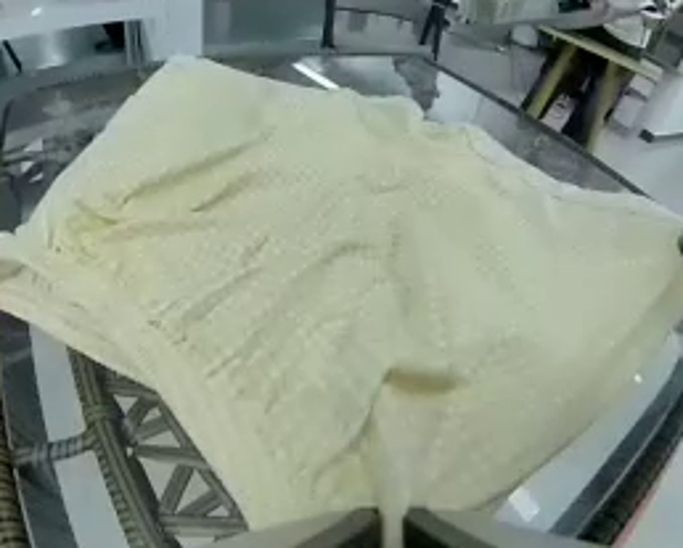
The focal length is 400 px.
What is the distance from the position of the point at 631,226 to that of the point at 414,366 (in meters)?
0.202

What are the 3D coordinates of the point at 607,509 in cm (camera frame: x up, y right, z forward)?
(-11.5, 13.0, 15.2)

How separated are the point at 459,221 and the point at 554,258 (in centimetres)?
5.8

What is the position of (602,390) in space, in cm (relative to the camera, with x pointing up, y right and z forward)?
(-5.2, 12.0, 15.7)

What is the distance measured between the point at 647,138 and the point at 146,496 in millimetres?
4544

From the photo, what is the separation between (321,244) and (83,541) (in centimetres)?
16.4

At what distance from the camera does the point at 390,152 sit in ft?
0.820

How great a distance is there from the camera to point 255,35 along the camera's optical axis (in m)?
2.349

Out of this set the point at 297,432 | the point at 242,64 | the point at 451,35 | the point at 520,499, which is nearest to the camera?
the point at 297,432

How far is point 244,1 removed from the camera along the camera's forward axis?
9.850 ft

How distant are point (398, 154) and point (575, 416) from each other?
18.2 cm

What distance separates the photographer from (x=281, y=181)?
215 millimetres

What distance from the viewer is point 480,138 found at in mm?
281

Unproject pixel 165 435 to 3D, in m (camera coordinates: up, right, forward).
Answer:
(-0.070, -0.079, 0.163)

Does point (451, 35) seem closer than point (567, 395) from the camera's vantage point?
No

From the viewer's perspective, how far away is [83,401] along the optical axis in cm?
16.8

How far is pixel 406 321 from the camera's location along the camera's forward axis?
16.5 cm

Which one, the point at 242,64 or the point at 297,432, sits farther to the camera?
the point at 242,64

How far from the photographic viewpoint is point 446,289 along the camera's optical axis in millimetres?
180

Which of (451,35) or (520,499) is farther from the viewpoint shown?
(451,35)

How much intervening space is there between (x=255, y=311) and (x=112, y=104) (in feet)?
1.299

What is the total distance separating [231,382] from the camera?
5.76 inches

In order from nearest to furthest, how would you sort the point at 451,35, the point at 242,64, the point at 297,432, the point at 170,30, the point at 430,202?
1. the point at 297,432
2. the point at 430,202
3. the point at 242,64
4. the point at 170,30
5. the point at 451,35
